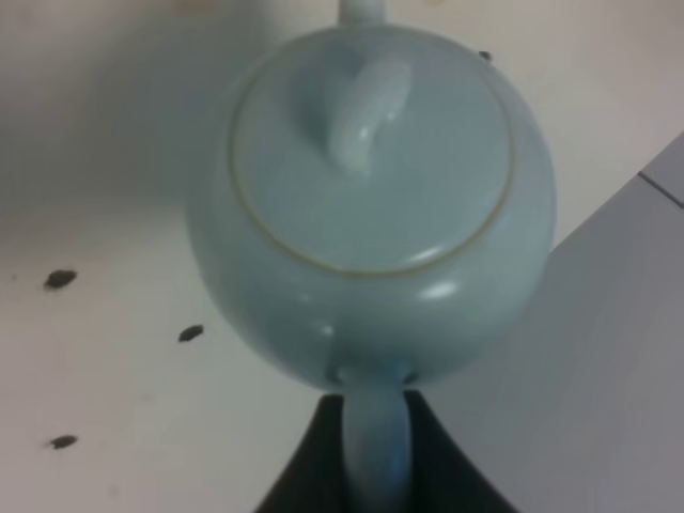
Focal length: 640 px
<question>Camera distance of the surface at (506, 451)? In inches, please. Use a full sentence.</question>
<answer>Measured from the camera, the surface at (506, 451) is 20.5 in away.</answer>
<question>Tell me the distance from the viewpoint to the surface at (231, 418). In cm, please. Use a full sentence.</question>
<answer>The estimated depth of the surface at (231, 418) from the camera is 35.1 cm.</answer>
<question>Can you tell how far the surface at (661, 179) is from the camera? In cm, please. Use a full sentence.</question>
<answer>The camera sees the surface at (661, 179) at a depth of 53.4 cm.</answer>
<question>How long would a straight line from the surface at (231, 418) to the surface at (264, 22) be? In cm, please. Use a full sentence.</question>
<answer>distance from the surface at (231, 418) to the surface at (264, 22) is roughly 22.0 cm</answer>
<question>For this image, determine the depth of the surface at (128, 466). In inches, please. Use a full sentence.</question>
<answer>Measured from the camera, the surface at (128, 466) is 4.3 in away.</answer>
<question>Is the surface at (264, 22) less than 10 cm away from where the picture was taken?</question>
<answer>no</answer>
